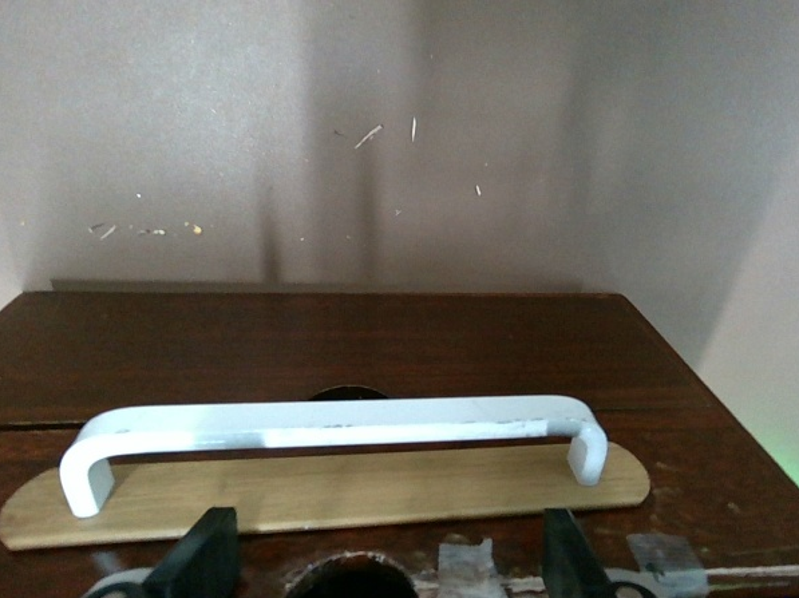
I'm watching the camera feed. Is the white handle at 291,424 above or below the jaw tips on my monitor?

above

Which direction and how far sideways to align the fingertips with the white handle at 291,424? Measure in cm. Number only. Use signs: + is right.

-2.9

